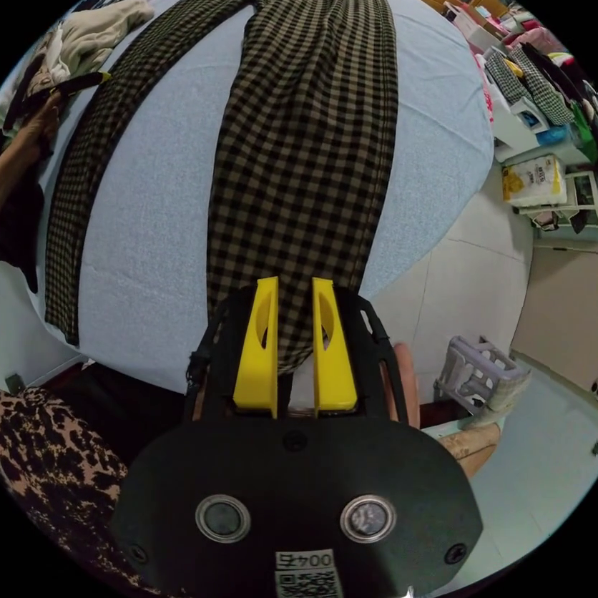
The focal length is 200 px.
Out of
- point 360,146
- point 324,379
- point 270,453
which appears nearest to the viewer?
point 270,453

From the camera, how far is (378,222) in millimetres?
226

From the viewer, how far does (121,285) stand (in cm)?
24.7

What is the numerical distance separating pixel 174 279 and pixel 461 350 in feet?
6.037

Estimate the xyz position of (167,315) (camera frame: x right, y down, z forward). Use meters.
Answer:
(-0.197, 0.027, 0.262)

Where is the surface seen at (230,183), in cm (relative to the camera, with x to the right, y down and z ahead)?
(-8.3, -13.8, 20.9)

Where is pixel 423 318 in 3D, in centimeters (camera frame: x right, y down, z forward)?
(93.2, 15.5, 132.9)

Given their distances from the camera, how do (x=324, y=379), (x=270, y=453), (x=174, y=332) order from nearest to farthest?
(x=270, y=453) → (x=324, y=379) → (x=174, y=332)

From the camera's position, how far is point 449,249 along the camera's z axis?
3.967 feet

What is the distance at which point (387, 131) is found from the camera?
0.188 meters

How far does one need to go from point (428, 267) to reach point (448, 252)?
22.7 cm

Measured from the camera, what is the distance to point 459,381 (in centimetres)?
127.1

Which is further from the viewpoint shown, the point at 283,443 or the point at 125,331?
the point at 125,331

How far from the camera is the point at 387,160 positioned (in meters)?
0.200

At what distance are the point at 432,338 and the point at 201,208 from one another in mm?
1711

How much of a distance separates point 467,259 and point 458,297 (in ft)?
1.021

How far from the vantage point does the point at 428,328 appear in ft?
4.439

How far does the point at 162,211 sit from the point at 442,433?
1749mm

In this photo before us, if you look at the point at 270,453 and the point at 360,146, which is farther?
the point at 360,146

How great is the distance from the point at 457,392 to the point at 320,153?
6.353 ft

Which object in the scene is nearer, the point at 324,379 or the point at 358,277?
the point at 324,379

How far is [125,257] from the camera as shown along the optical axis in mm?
235

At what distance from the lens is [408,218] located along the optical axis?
0.734 feet
